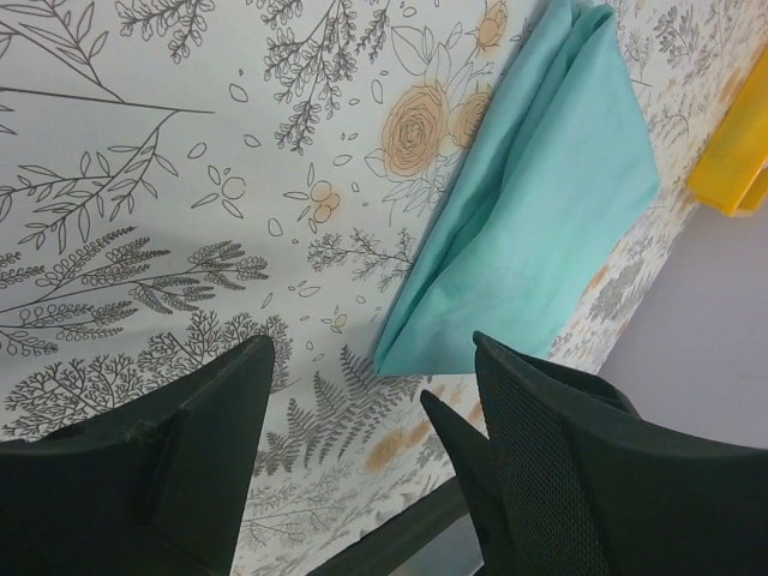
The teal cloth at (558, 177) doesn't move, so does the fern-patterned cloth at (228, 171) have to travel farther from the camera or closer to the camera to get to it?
farther
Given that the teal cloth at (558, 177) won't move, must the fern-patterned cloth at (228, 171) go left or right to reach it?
right
